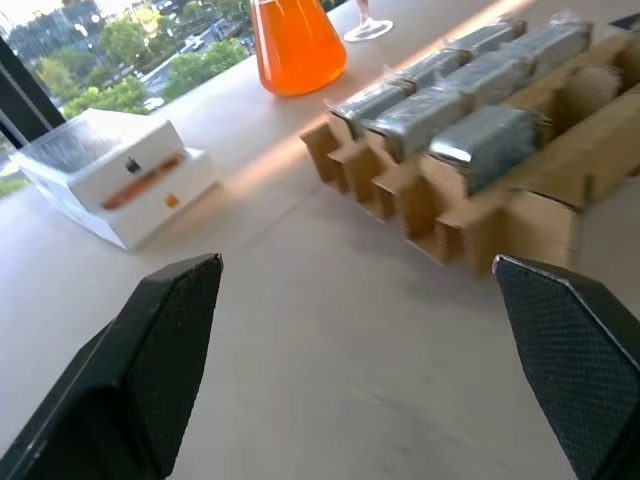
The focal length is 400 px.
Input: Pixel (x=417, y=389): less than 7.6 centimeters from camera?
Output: no
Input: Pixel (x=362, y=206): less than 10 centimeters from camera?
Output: no
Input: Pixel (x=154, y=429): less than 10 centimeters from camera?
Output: yes
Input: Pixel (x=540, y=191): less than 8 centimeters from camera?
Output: no
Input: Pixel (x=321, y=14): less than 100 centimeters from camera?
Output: yes
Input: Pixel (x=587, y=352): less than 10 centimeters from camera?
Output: yes
